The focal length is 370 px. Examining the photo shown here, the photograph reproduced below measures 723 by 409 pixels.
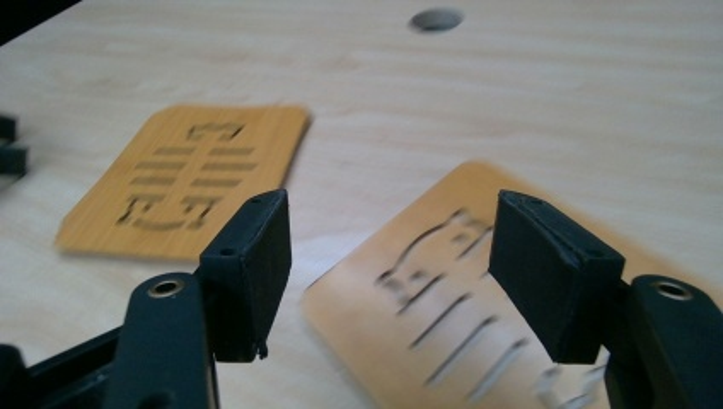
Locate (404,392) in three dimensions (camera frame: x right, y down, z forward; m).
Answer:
(0.019, 0.080, 0.156)

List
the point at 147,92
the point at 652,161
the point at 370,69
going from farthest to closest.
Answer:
1. the point at 147,92
2. the point at 370,69
3. the point at 652,161

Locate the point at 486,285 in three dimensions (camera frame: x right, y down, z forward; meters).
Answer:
(0.062, 0.040, 0.181)

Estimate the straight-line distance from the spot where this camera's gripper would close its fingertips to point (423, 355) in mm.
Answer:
83

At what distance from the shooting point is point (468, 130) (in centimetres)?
25.1

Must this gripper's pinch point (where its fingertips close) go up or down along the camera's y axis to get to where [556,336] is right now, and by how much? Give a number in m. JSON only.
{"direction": "down", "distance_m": 0.019}

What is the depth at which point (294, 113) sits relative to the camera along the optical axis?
285 millimetres

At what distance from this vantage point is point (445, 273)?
0.616 feet

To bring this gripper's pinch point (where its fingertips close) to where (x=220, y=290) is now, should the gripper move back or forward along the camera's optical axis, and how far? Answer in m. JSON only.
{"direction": "back", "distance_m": 0.042}

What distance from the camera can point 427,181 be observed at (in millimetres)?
228

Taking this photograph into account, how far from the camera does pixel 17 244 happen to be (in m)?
0.246

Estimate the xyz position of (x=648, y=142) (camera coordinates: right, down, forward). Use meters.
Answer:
(0.174, -0.037, 0.222)

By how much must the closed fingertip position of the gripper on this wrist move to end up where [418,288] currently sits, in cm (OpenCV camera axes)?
(2.0, 3.6, 7.2)

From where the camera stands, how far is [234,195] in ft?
0.772

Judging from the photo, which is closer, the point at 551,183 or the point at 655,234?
the point at 655,234

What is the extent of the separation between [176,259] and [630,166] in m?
0.267

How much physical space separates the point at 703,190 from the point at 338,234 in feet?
0.648

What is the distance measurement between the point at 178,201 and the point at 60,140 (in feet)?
0.569

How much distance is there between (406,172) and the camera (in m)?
0.235

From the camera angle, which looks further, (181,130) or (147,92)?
(147,92)

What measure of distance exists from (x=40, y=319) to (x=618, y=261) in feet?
0.889

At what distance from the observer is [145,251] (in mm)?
217

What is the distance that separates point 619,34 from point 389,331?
30.3 centimetres

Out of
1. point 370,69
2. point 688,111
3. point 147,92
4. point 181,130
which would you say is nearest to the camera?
point 688,111

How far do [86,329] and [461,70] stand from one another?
304 millimetres

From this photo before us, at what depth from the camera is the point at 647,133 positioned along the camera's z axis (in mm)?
226

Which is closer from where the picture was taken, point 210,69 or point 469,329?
point 469,329
